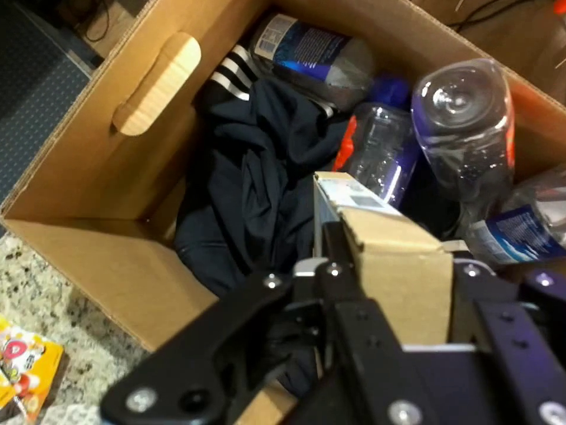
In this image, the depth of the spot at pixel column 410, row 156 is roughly 378 millimeters.
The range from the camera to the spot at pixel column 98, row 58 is 1533 millimeters.
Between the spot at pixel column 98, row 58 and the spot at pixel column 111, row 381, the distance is 1355 millimeters.
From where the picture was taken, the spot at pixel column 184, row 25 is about 376 millimeters away.
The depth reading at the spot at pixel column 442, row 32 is 302 millimeters.
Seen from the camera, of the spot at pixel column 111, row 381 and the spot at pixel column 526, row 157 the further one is the spot at pixel column 111, row 381.
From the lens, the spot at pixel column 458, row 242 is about 391 millimeters away.
